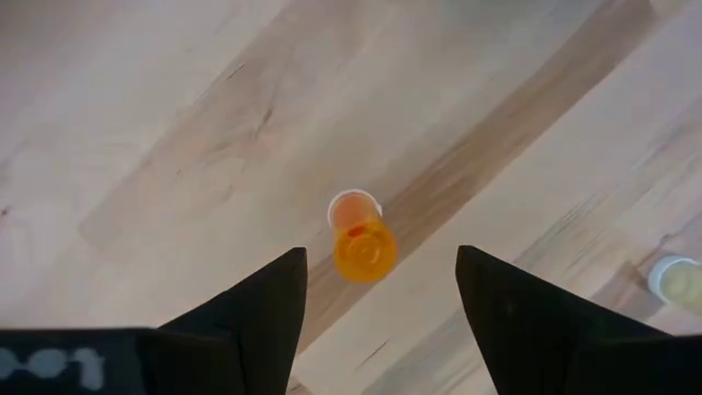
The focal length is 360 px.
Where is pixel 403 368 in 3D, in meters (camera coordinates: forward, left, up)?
(0.207, -0.029, -0.097)

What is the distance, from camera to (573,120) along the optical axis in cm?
18.7

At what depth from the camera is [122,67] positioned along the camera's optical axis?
0.554 feet

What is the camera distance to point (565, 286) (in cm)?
20.5

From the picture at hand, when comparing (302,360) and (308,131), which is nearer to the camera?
(308,131)

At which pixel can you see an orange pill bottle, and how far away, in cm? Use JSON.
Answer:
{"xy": [362, 244], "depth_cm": 12.6}

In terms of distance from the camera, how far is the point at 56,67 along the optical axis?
0.167m

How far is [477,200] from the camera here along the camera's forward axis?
0.629ft

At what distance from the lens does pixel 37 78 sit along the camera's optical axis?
0.167 meters

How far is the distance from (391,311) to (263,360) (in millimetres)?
138

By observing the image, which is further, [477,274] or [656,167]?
[656,167]

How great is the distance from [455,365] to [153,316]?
17.4 cm

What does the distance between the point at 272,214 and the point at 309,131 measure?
4.7 cm

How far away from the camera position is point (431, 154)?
18.6cm

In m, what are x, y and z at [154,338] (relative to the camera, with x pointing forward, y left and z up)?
(0.040, 0.023, -0.015)

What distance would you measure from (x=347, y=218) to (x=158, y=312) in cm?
11.6

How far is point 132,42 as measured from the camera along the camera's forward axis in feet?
0.547

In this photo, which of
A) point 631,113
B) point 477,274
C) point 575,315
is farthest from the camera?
point 631,113
